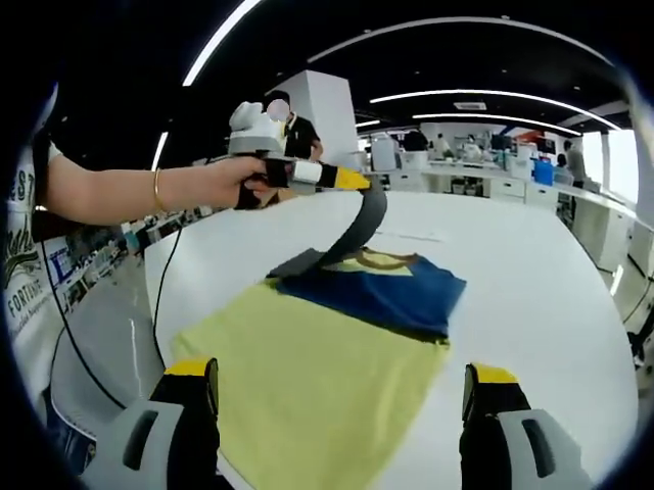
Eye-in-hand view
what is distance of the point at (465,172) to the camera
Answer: It's 1.966 metres away.
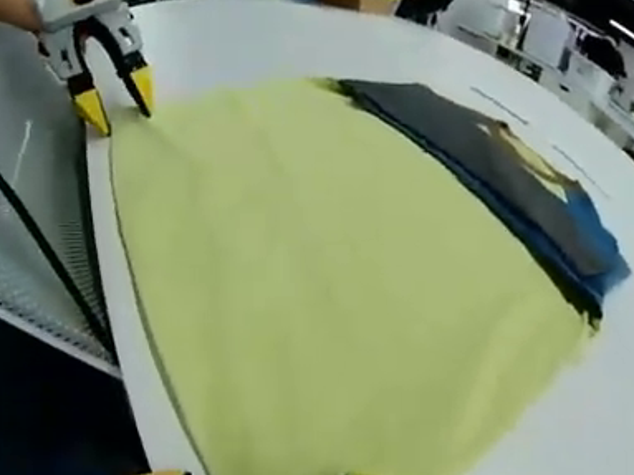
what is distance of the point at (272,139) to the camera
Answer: It's 0.264 metres away.
